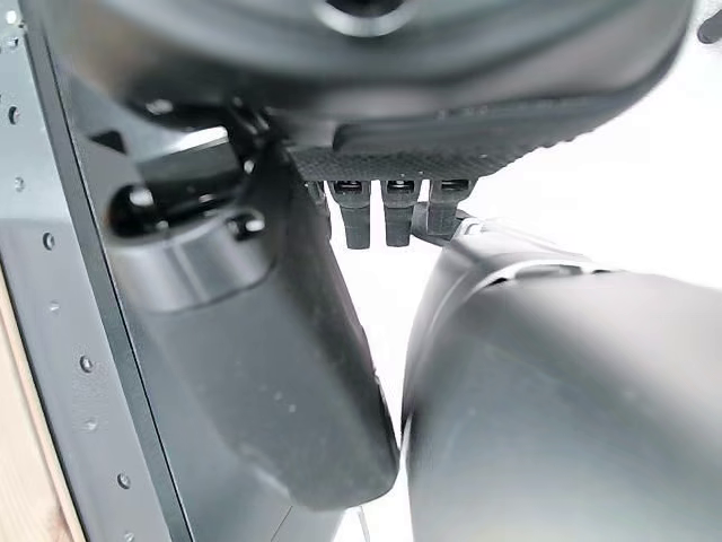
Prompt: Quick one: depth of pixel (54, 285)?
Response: 25.3 cm

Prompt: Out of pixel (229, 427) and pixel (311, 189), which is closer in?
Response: pixel (229, 427)

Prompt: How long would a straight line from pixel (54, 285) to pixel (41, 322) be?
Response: 2.8 cm

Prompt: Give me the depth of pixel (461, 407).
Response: 7.8 cm

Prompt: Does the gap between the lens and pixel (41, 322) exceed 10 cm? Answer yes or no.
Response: yes

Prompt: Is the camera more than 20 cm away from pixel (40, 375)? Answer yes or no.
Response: yes

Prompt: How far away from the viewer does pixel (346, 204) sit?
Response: 13.5 cm

